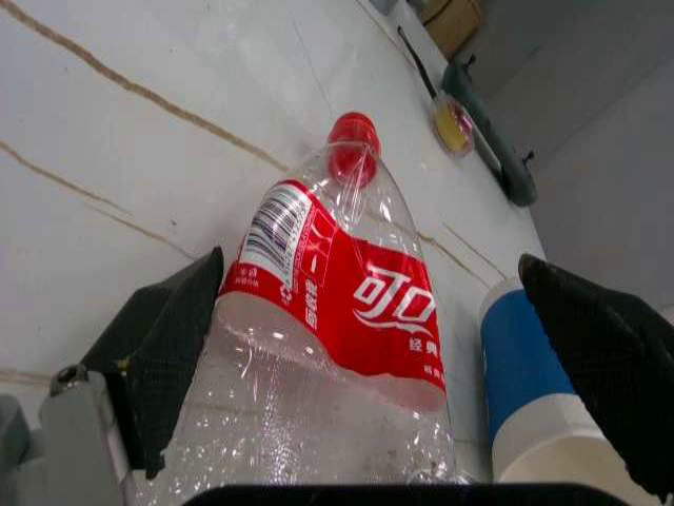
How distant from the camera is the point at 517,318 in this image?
8.93 inches

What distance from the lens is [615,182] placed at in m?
0.765

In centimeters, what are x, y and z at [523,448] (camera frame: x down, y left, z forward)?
(7.3, -9.6, 17.1)

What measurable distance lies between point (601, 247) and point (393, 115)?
678 millimetres

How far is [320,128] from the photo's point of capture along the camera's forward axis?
23.4 cm

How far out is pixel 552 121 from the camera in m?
0.960

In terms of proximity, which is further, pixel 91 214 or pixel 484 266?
pixel 484 266

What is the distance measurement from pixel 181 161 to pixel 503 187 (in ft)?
1.788

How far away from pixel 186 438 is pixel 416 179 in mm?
262

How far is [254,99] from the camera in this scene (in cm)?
19.5

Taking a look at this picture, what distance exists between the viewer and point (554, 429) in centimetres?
16.6

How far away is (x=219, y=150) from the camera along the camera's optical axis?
0.533 ft

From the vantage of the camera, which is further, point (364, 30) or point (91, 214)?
point (364, 30)

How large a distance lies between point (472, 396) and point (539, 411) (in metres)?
0.067

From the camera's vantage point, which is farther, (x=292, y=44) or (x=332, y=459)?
(x=292, y=44)

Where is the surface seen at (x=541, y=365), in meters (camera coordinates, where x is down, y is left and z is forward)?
(0.047, -0.119, 0.194)

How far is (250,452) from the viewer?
11.9 centimetres
